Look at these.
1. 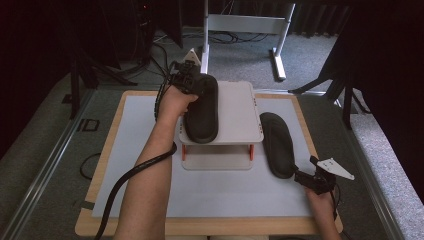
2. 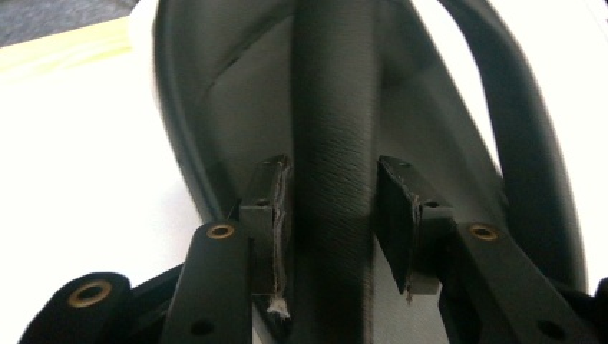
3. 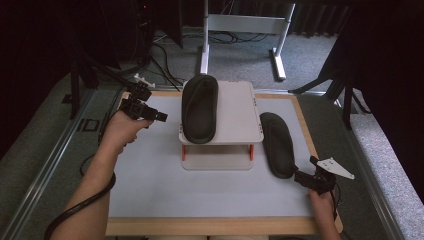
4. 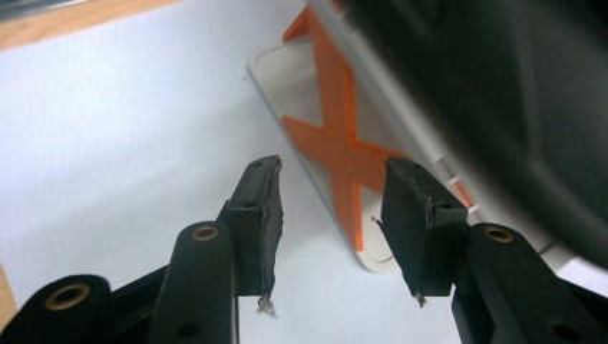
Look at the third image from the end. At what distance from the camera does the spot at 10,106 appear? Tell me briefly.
The depth at the spot at 10,106 is 285 mm.
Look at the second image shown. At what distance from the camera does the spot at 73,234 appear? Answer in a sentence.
The estimated depth of the spot at 73,234 from the camera is 274 mm.
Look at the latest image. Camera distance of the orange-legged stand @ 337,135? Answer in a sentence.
The camera is separated from the orange-legged stand @ 337,135 by 212 mm.
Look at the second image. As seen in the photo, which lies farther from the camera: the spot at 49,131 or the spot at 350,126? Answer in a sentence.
Of the two, the spot at 49,131 and the spot at 350,126, the farther is the spot at 49,131.
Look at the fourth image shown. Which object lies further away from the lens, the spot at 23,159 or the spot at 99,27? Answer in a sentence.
Of the two, the spot at 23,159 and the spot at 99,27, the farther is the spot at 99,27.
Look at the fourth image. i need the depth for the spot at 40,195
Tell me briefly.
The depth of the spot at 40,195 is 266 mm.
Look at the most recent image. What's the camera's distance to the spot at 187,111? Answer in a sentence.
From the lens, the spot at 187,111 is about 308 mm away.
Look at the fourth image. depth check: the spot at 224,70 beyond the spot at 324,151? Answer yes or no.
Yes
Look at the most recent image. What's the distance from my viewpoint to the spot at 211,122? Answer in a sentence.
The spot at 211,122 has a depth from the camera of 309 mm.
